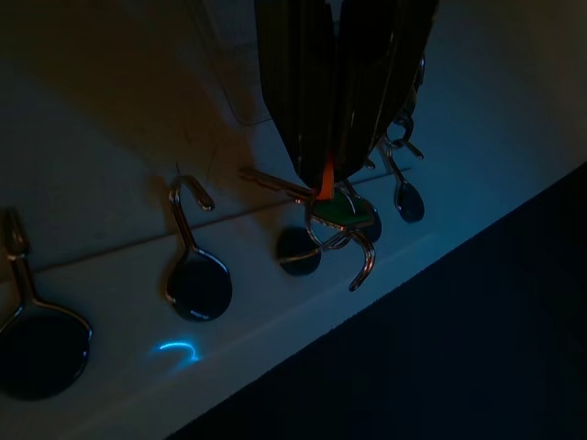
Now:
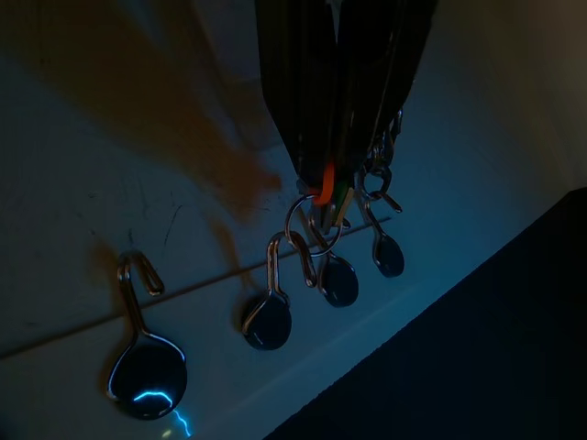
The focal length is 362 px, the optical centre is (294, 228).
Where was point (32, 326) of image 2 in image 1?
[102, 237]
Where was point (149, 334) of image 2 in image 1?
[198, 250]
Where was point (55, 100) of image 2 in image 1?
[109, 42]
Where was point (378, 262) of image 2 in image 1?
[399, 208]
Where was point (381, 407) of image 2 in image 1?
[401, 339]
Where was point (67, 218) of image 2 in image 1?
[124, 147]
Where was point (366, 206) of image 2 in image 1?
[388, 154]
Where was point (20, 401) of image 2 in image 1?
[97, 296]
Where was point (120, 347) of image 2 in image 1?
[173, 261]
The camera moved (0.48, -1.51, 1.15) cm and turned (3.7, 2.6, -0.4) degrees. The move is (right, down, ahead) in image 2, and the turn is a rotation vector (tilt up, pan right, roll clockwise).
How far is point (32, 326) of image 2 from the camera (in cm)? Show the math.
Same point in image 1: (102, 237)
Lens distortion: small
With the camera's turn undone = (102, 237) rotated by (-3.7, -2.6, 0.4) degrees = (80, 260)
Shift in y = 260 − 326 = -66 px
Pixels from centre = 260 − 228 = 32 px
Depth = (focal length × move down − pixels from centre × move ahead) ÷ shift = (362 × (-1.51) − 32 × 1.15) ÷ (-66) = (-546.62 − 36.8) ÷ (-66) = -583.42 ÷ (-66) = 8.8 cm
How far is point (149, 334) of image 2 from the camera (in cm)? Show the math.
Same point in image 1: (198, 250)
Lens distortion: small
With the camera's turn undone = (198, 250) rotated by (-3.7, -2.6, 0.4) degrees = (179, 273)
Shift in y = 273 − 334 = -61 px
Pixels from centre = 273 − 228 = 45 px
Depth = (focal length × move down − pixels from centre × move ahead) ÷ shift = (362 × (-1.51) − 45 × 1.15) ÷ (-61) = (-546.62 − 51.75) ÷ (-61) = -598.37 ÷ (-61) = 9.8 cm
